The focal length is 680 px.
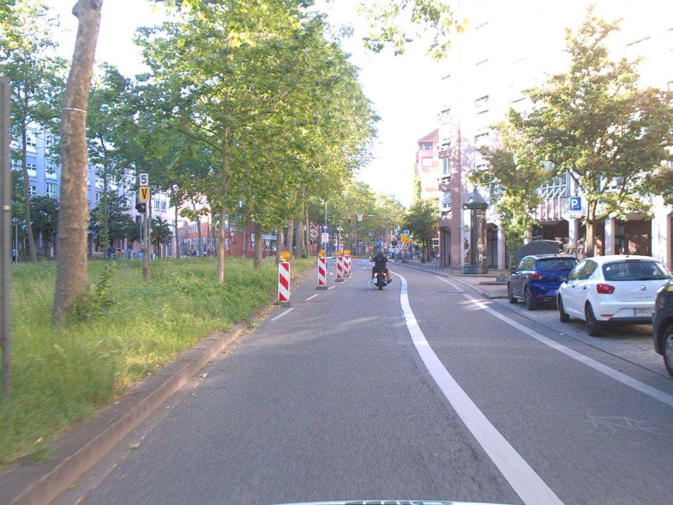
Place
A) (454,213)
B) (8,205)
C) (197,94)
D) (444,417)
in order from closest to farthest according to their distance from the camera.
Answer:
(8,205) → (444,417) → (197,94) → (454,213)

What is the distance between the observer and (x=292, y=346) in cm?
1086

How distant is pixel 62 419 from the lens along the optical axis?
5360 millimetres

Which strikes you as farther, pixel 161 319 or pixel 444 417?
pixel 161 319

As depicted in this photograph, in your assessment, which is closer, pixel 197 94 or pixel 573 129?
pixel 197 94

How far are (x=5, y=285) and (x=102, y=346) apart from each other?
8.67 ft

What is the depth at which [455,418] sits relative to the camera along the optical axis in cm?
628

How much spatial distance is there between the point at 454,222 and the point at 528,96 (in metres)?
33.1

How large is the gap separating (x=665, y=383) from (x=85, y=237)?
7535mm

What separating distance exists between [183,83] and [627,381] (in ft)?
43.1

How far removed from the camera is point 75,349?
6608 millimetres

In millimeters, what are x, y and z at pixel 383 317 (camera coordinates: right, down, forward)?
(1095, 1429, 15785)

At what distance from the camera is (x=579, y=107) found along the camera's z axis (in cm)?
2058

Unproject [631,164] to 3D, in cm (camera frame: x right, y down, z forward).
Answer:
(958, -272, 2169)

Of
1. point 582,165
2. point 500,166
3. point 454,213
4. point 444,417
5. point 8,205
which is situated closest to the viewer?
point 8,205

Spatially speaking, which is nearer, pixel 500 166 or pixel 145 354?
pixel 145 354

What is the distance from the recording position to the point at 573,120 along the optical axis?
21208mm

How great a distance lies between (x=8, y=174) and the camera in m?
5.29

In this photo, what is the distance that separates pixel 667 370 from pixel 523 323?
5.89 meters

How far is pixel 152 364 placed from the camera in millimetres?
7817

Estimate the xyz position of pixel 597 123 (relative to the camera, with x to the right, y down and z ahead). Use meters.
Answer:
(8.30, -3.90, 21.26)

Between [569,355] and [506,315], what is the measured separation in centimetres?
651

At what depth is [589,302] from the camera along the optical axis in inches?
513
